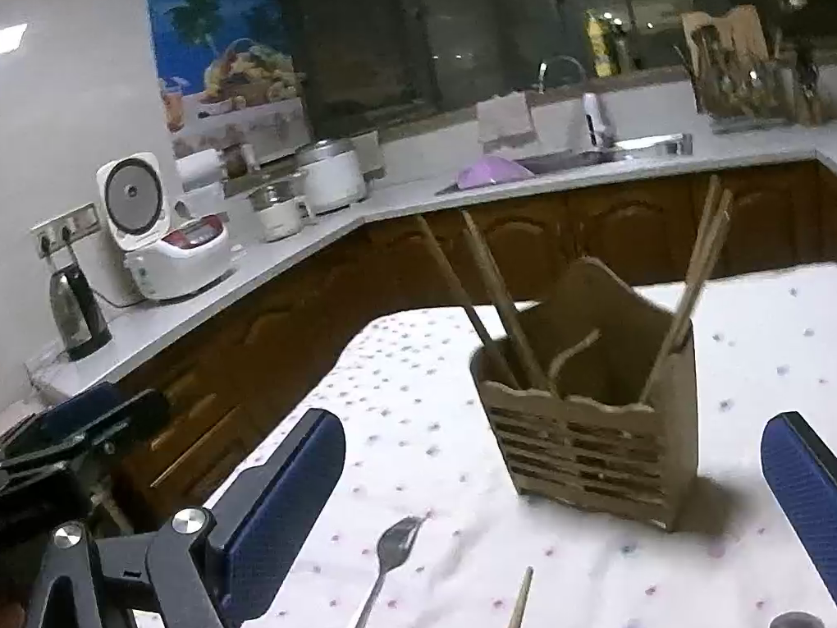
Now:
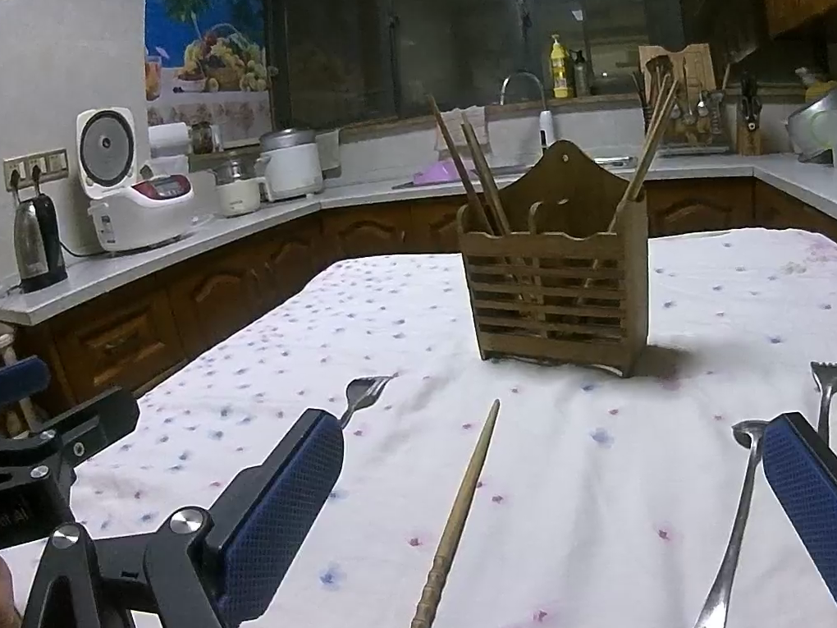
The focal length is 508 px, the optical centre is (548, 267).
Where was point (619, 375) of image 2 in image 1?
[663, 529]
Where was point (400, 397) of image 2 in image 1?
[432, 558]
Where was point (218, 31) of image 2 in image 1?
[237, 47]
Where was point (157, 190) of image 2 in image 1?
[189, 239]
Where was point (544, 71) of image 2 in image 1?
[583, 50]
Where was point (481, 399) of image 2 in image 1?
[513, 564]
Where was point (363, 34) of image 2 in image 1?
[390, 27]
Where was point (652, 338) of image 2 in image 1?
[703, 469]
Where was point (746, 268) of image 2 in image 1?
[815, 332]
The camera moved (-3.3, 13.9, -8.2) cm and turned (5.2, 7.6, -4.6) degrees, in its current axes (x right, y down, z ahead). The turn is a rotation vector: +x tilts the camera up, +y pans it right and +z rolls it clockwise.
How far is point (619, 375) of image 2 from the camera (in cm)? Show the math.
In image 1: (663, 529)
Lens distortion: too large to triangulate
Depth: about 39.6 cm
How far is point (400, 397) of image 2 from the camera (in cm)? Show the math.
In image 1: (432, 558)
Lens distortion: too large to triangulate
Depth: about 38.6 cm
